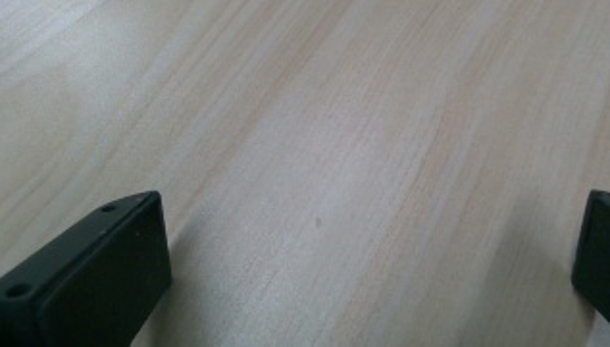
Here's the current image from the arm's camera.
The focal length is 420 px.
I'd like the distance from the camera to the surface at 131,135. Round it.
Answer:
It's roughly 5 in from the lens.
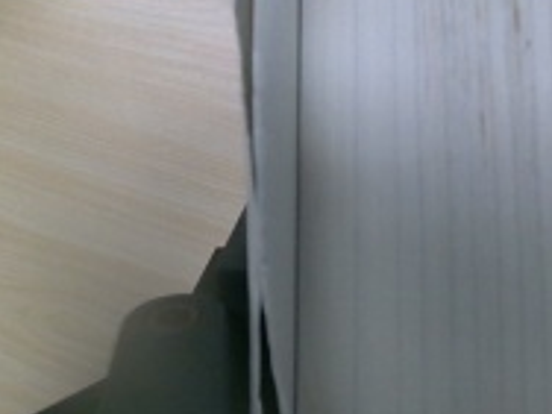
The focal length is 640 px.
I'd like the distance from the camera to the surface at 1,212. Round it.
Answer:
It's roughly 12 in from the lens.
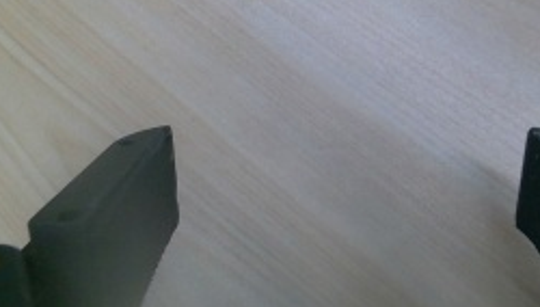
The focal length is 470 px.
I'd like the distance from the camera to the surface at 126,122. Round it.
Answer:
It's roughly 6 in from the lens.
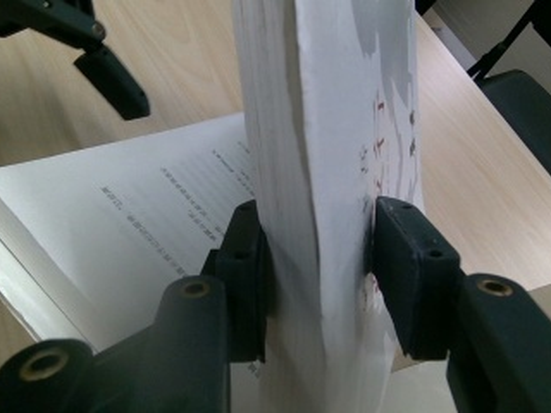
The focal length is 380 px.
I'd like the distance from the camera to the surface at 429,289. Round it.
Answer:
It's roughly 3 in from the lens.
